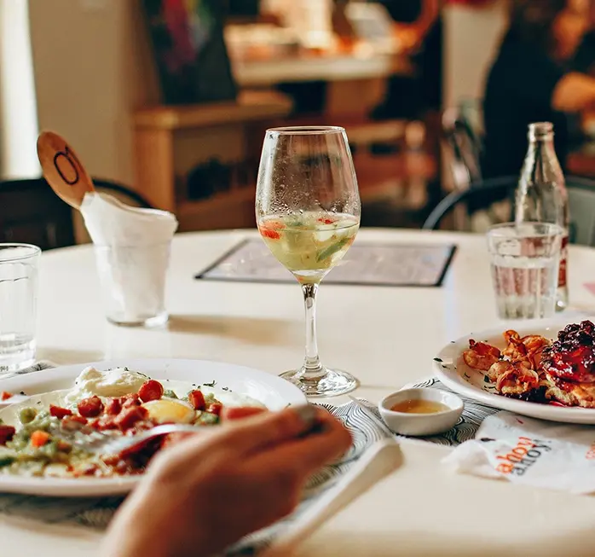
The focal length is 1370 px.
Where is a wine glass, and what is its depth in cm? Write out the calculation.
Pixel: (309, 226)
Opposite edges: (302, 129), (320, 395)
Apparent span = sqrt((320 - 302)^2 + (395 - 129)^2) = 267 px
Physical span: about 21.5 cm
Depth = focal length * physical span / apparent span = 1370 * 21.5 / 267 = 110.3 cm
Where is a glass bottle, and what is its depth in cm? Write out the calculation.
Pixel: (544, 194)
Opposite edges: (534, 124), (563, 310)
Apparent span = sqrt((563 - 534)^2 + (310 - 124)^2) = 188 px
Physical span: about 19.4 cm
Depth = focal length * physical span / apparent span = 1370 * 19.4 / 188 = 141.4 cm
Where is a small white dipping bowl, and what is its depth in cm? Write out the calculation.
Pixel: (421, 419)
Opposite edges: (380, 414), (462, 411)
Apparent span = sqrt((462 - 380)^2 + (414 - 411)^2) = 82 px
Physical span: about 6.0 cm
Depth = focal length * physical span / apparent span = 1370 * 6.0 / 82 = 100.2 cm
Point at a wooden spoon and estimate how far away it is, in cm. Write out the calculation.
Pixel: (63, 169)
Opposite edges: (42, 131), (82, 201)
Apparent span = sqrt((82 - 42)^2 + (201 - 131)^2) = 81 px
Physical span: about 7.6 cm
Depth = focal length * physical span / apparent span = 1370 * 7.6 / 81 = 128.5 cm
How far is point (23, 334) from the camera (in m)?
1.19
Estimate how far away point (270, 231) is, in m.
1.12
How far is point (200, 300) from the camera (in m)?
1.42
